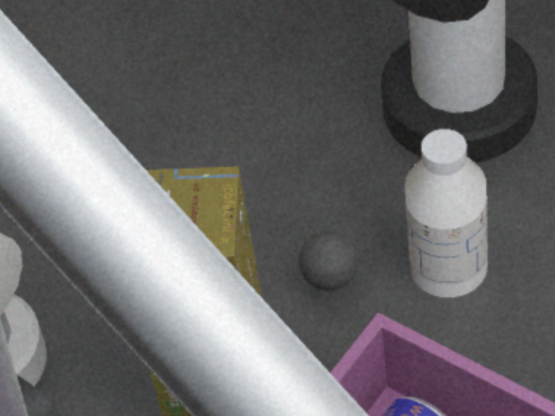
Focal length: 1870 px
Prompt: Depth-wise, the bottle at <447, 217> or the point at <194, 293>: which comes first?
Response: The nearer one is the point at <194, 293>.

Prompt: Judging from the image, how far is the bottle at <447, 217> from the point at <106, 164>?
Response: Around 0.599 m.

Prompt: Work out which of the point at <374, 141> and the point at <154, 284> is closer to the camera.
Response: It looks like the point at <154, 284> is nearer.

